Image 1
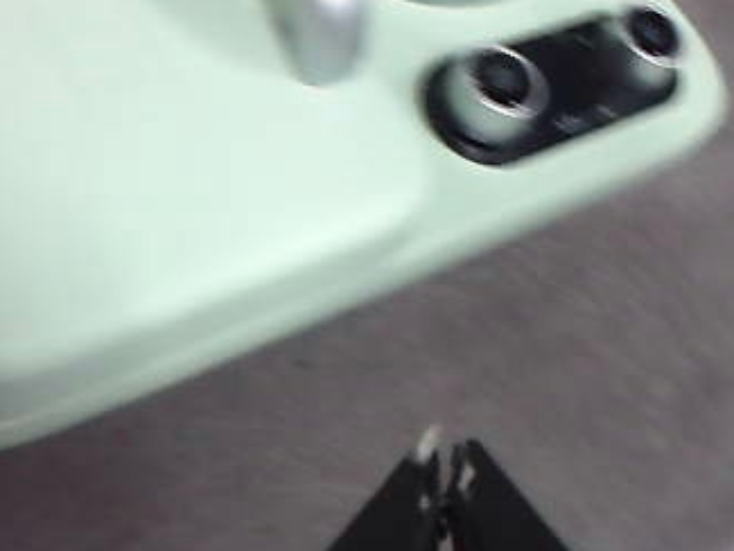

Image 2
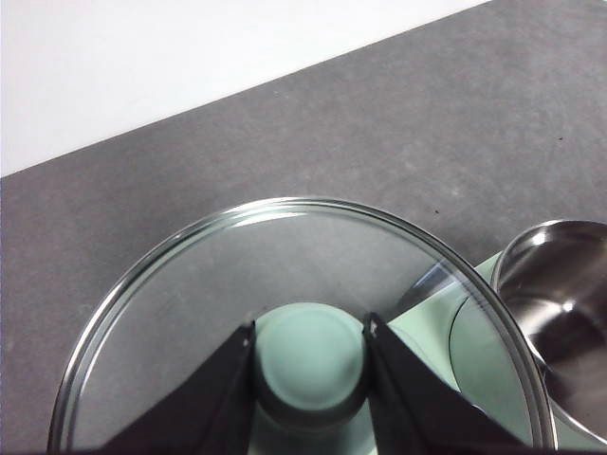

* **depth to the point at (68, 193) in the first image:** 279 mm
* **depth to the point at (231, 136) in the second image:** 533 mm
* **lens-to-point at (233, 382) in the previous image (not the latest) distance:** 364 mm
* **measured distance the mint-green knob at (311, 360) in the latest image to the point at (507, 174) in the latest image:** 494 mm
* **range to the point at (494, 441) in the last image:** 67 mm
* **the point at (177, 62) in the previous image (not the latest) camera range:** 308 mm
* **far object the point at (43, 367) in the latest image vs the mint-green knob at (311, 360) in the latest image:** The point at (43, 367) in the latest image
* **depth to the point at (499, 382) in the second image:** 143 mm
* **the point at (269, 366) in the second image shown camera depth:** 101 mm
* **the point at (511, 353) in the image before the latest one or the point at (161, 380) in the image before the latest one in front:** The point at (161, 380) in the image before the latest one
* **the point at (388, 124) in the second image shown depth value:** 561 mm
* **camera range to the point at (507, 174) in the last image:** 524 mm
